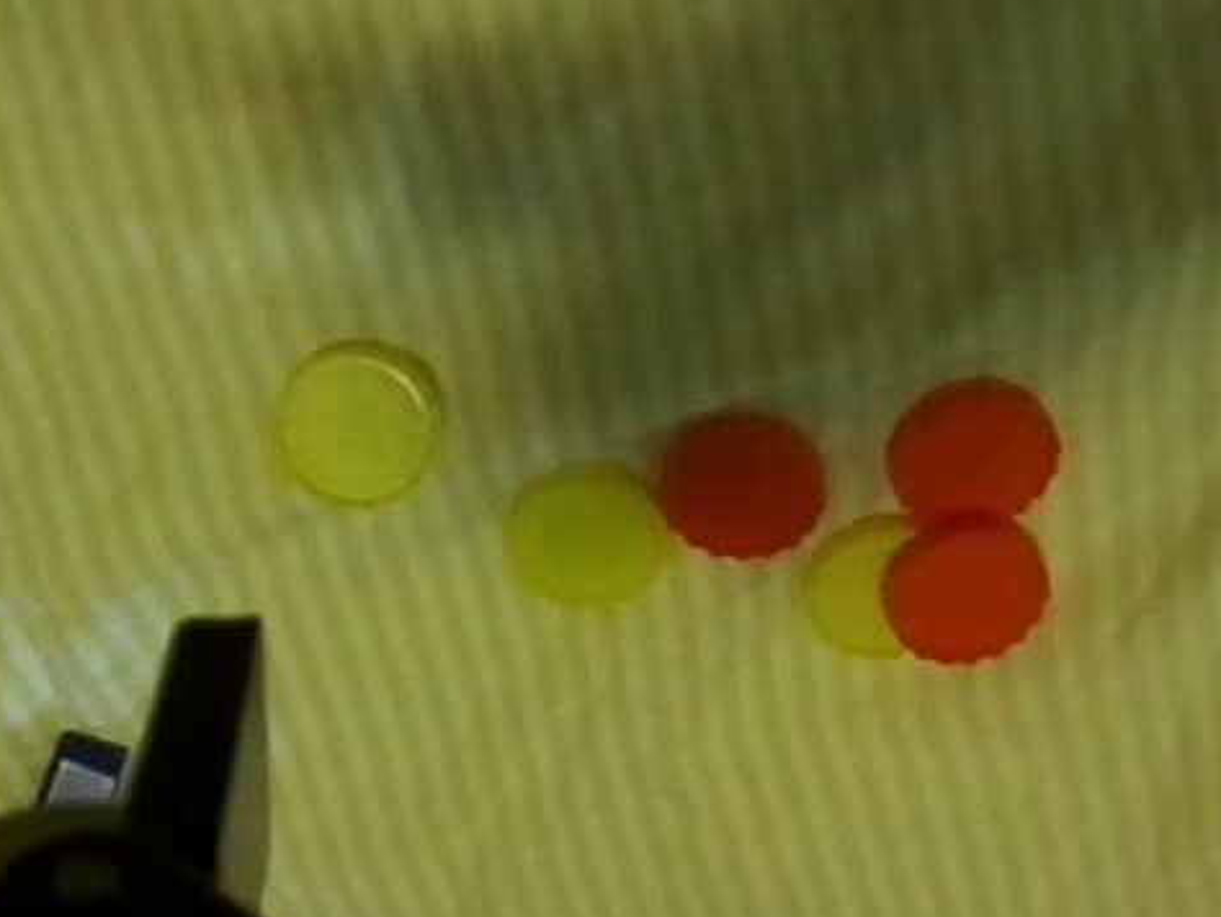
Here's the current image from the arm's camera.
Question: Image question: is the orange circle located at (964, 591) up or down from the yellow disc located at (356, 390)?
Answer: Down

Question: Is the 2 cm finger gap wide enough to fit the orange circle?
Answer: No

Question: Is the yellow disc located at (356, 390) found to the left or right of the red disc located at (745, 488) in this wrist-cam image?
Answer: Left

Question: in this photo, which way does the orange circle have to slide to end up at the red disc located at (745, 488): right or left?
Answer: Left

